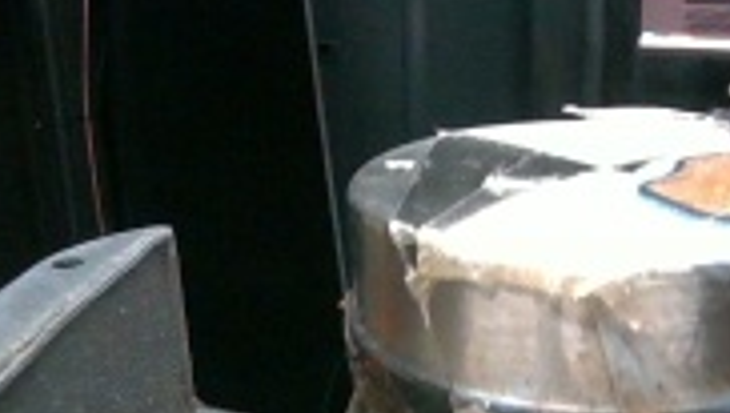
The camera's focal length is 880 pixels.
(1) How far does the camera sit from pixel <150, 78>? Use a full sentence.
Solution: In this image, the depth of pixel <150, 78> is roughly 131cm.
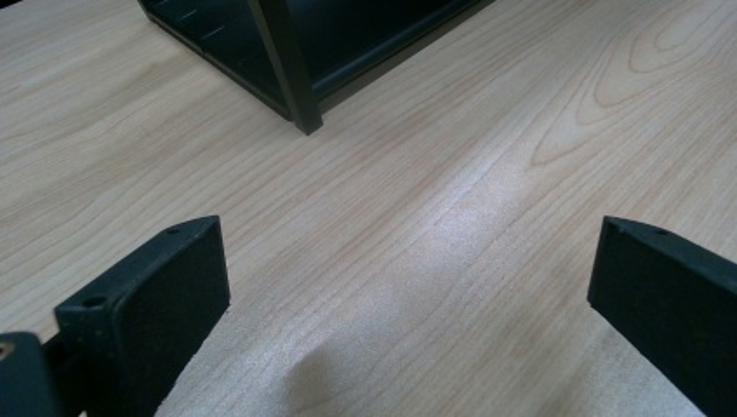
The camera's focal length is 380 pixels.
(2) How far does the camera sit from pixel <205, 259>? Use a full sentence.
Solution: In this image, the depth of pixel <205, 259> is roughly 9cm.
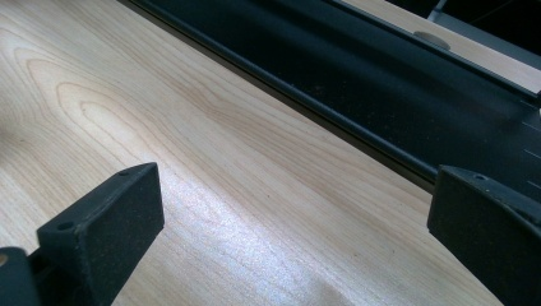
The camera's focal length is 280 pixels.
(3) How far does the camera sit from pixel <184, 161>? Use a full sentence.
Solution: In this image, the depth of pixel <184, 161> is roughly 20cm.
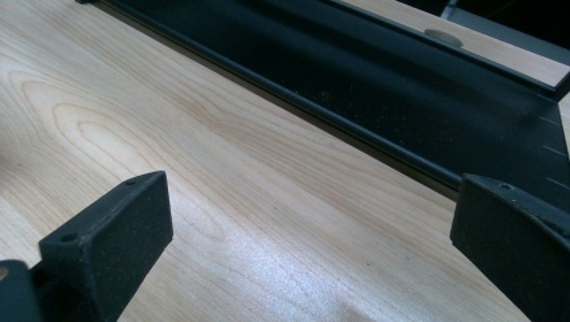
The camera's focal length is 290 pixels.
(4) How far does the camera sit from pixel <467, 281>? Use a full sentence.
Solution: In this image, the depth of pixel <467, 281> is roughly 18cm.
